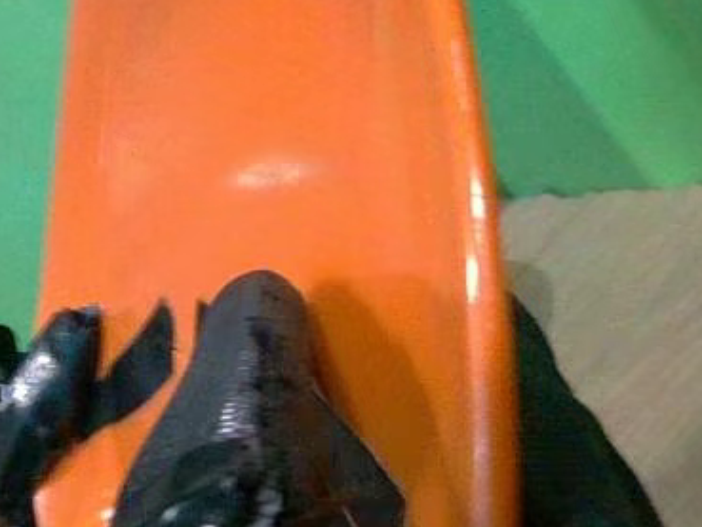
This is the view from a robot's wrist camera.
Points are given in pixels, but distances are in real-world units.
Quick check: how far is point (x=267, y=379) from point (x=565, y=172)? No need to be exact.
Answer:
53 cm
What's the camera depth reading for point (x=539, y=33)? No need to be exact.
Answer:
47 cm
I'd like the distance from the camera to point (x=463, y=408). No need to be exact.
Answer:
6 cm
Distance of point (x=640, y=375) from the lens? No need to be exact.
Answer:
37 cm
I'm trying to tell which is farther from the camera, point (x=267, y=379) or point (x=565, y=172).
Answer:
Point (x=565, y=172)
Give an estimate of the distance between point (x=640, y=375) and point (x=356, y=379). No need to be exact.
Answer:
31 cm
